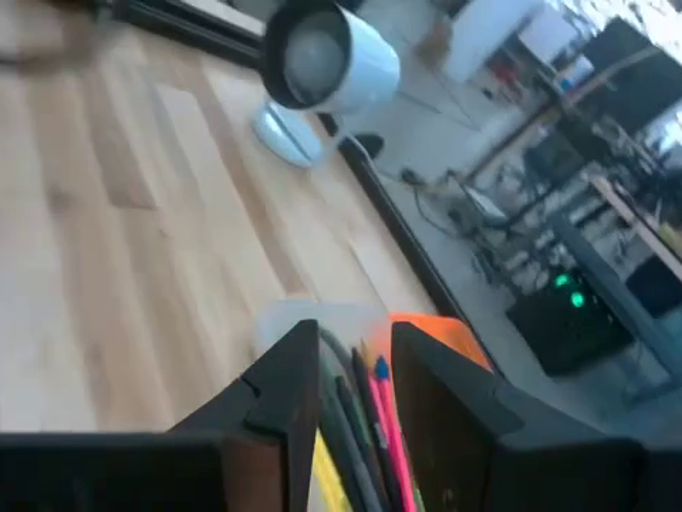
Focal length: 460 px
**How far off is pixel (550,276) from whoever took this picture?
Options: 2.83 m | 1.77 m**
2.83 m

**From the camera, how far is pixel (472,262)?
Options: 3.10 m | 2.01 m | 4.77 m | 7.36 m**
3.10 m

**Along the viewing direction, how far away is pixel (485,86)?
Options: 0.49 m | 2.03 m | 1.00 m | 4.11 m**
4.11 m

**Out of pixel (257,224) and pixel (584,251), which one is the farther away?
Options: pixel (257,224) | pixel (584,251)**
pixel (584,251)

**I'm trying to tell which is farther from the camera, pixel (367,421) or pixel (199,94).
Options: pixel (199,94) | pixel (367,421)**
pixel (199,94)

